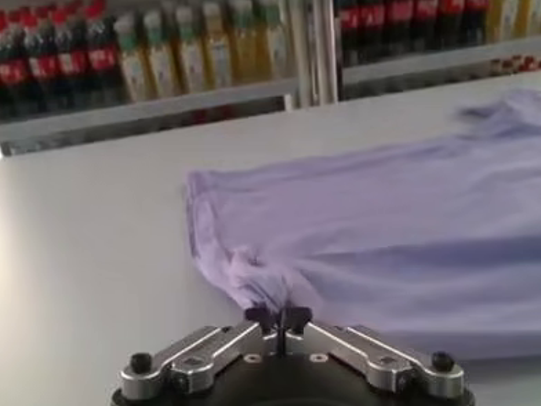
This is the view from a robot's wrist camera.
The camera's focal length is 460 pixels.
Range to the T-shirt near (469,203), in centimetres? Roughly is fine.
The T-shirt near (469,203) sits about 37 centimetres away.
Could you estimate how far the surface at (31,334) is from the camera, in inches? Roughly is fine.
About 12 inches from the camera.
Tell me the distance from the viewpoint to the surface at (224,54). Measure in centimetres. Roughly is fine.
It's 113 centimetres away.
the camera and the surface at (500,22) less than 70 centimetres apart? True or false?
false
